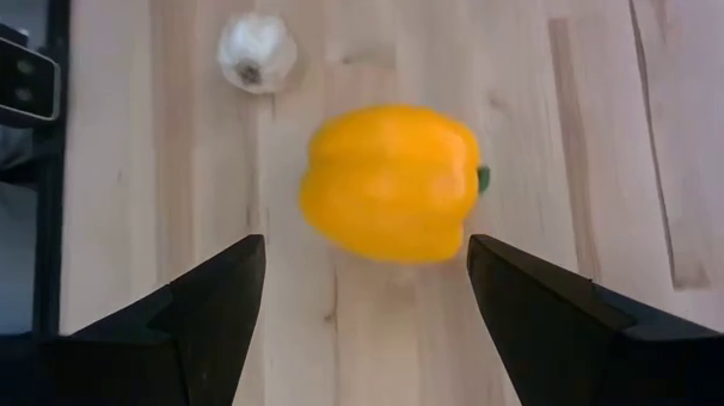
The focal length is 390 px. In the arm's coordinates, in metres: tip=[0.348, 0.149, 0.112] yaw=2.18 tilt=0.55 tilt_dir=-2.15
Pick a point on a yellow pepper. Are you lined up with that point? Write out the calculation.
Yellow pepper: at (392, 183)
Where the gripper would land: (397, 253)
Error right in the image ≈ 0.000 m
Error up in the image ≈ 0.029 m
Image right, in the arm's axes = (cos(yaw), sin(yaw)) = (cos(2.18), sin(2.18)) = (-0.572, 0.820)
Image up, in the arm's axes = (-sin(yaw), cos(yaw)) = (-0.820, -0.572)
Move = error right × image right + error up × image up = 0.000 × (-0.572, 0.820) + 0.029 × (-0.820, -0.572) = (-0.024, -0.017) m
New position = tip + move = (0.348, 0.149) + (-0.024, -0.017) = (0.324, 0.132) m
Length of the move = √((-0.024)² + (-0.017)²) = 0.029 m
Lined up (within 0.02 m)? 0.029 ≥ 0.02, so no
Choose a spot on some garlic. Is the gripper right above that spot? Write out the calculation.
Garlic: at (256, 53)
Where the gripper would land: (397, 253)
Error right in the image ≈ -0.074 m
Error up in the image ≈ 0.105 m
Image right, in the arm's axes = (cos(yaw), sin(yaw)) = (cos(2.18), sin(2.18)) = (-0.572, 0.820)
Image up, in the arm's axes = (-sin(yaw), cos(yaw)) = (-0.820, -0.572)
Move = error right × image right + error up × image up = -0.074 × (-0.572, 0.820) + 0.105 × (-0.820, -0.572) = (-0.044, -0.121) m
New position = tip + move = (0.348, 0.149) + (-0.044, -0.121) = (0.304, 0.028) m
Length of the move = √((-0.044)² + (-0.121)²) = 0.129 m
Lined up (within 0.02 m)? 0.129 ≥ 0.02, so no
